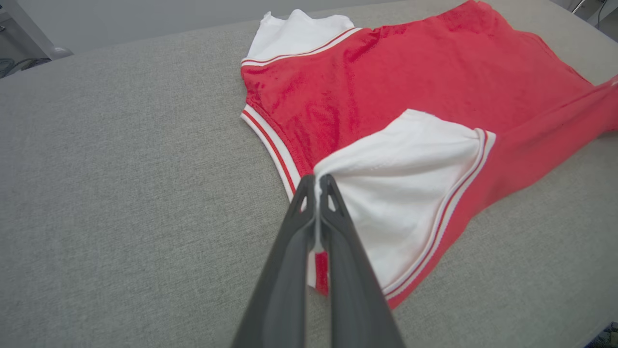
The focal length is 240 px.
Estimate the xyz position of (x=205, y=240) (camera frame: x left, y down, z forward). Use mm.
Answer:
(78, 57, 175)

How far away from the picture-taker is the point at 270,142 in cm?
21.3

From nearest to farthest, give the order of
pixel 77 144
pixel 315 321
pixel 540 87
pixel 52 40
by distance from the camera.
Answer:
pixel 315 321
pixel 77 144
pixel 540 87
pixel 52 40

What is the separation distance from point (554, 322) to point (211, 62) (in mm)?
408

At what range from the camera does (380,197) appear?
0.13m

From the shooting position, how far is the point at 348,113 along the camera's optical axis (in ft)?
0.76

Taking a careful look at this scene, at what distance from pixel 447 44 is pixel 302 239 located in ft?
1.17

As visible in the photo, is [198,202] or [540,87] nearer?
[198,202]

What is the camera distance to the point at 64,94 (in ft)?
0.81

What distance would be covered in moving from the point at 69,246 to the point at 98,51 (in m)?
0.27

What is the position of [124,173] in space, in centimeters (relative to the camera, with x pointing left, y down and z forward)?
(15.9, 0.7, 19.8)

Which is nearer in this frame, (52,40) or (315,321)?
(315,321)

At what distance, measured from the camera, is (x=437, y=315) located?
165 millimetres

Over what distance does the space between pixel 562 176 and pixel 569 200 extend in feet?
0.08

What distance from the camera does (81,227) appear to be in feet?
0.57

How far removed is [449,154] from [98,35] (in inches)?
27.49

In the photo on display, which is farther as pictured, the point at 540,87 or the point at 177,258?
the point at 540,87

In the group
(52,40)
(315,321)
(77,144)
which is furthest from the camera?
(52,40)

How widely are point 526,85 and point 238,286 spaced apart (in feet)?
1.25

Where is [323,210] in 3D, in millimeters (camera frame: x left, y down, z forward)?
(-5, 16, 82)

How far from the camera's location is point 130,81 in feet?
0.84

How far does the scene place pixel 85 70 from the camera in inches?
10.68

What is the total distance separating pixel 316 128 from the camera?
0.723ft
